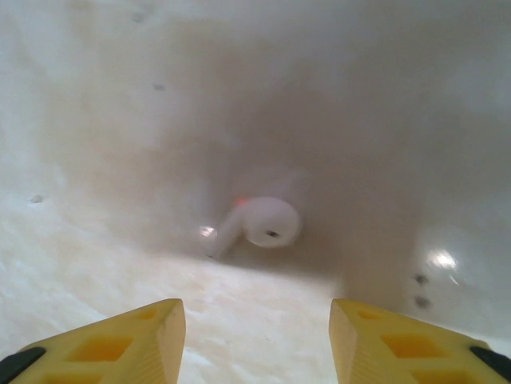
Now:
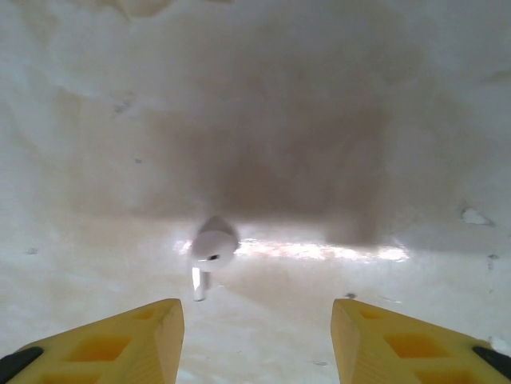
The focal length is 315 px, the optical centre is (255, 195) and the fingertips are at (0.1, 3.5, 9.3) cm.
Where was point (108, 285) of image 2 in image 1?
[119, 242]
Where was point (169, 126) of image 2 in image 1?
[197, 37]
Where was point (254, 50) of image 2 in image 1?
out of view
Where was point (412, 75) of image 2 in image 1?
out of view
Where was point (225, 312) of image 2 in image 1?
[253, 287]
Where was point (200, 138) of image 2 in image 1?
[234, 54]
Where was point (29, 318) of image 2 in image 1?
[34, 278]
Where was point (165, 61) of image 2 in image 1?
out of view
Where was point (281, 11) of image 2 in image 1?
out of view
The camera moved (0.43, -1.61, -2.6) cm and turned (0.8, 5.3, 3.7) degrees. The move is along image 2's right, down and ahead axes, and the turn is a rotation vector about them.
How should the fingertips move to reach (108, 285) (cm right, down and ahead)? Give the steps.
Match in image 1: (119, 242)
Lens distortion: small
Corrected for the turn = (119, 242) rotated by (-0.8, -5.3, -3.7) degrees = (86, 259)
Parallax in y = 259 - 285 = -26 px
Pixels from centre = 259 - 195 = 64 px
Depth = (focal length · move down - pixels from centre · move ahead) / parallax = (315 · (-1.61) - 64 · (-2.6)) / (-26) = (-507.15 - (-166.4)) / (-26) = -340.75 / (-26) = 13.1 cm
Right of the camera = (x - centre x) · depth / focal length = (108 - 255) · 13.1 / 315 = -6.1 cm
Down from the camera = (y - centre y) · depth / focal length = (285 - 195) · 13.1 / 315 = 3.7 cm
Offset = (right, down, depth) - fingertips = (-6.1, 3.7, 13.1) - (0.1, 3.5, 9.3) = (-6.2, 0.2, 3.8) cm
Would the fingertips close on that exact spot? no
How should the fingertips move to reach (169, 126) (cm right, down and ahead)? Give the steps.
Match in image 1: (197, 37)
Lens distortion: small
Corrected for the turn = (197, 37) rotated by (-0.8, -5.3, -3.7) degrees = (157, 44)
Parallax in y = 44 - 126 = -82 px
Pixels from centre = 44 - 195 = -151 px
Depth = (focal length · move down - pixels from centre · move ahead) / parallax = (315 · (-1.61) - (-151) · (-2.6)) / (-82) = (-507.15 - 392.6) / (-82) = -899.75 / (-82) = 11.0 cm
Right of the camera = (x - centre x) · depth / focal length = (169 - 255) · 11.0 / 315 = -3.0 cm
Down from the camera = (y - centre y) · depth / focal length = (126 - 195) · 11.0 / 315 = -2.4 cm
Offset = (right, down, depth) - fingertips = (-3.0, -2.4, 11.0) - (0.1, 3.5, 9.3) = (-3.1, -5.9, 1.7) cm
Would the fingertips close on that exact spot? no
